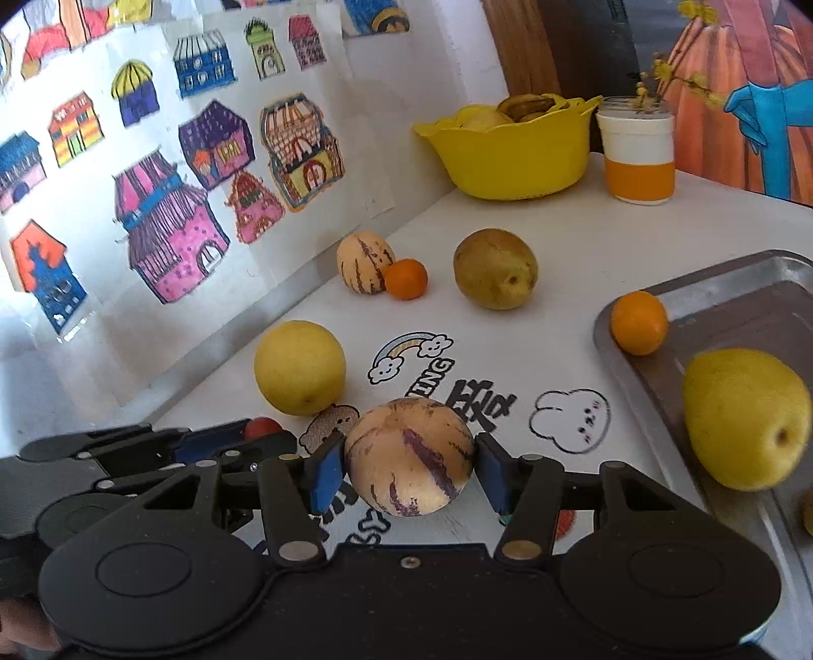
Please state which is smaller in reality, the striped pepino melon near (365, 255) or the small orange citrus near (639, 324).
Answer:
the small orange citrus
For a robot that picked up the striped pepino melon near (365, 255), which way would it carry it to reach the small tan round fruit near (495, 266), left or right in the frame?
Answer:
right
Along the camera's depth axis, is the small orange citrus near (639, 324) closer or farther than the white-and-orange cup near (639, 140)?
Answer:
closer
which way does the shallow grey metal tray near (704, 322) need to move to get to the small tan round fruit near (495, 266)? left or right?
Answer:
left
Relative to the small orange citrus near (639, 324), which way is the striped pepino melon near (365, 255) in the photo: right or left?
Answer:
left
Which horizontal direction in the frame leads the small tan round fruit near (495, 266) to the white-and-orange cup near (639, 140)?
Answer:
right
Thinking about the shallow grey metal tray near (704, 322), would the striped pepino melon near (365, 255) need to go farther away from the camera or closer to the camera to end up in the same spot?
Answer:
closer
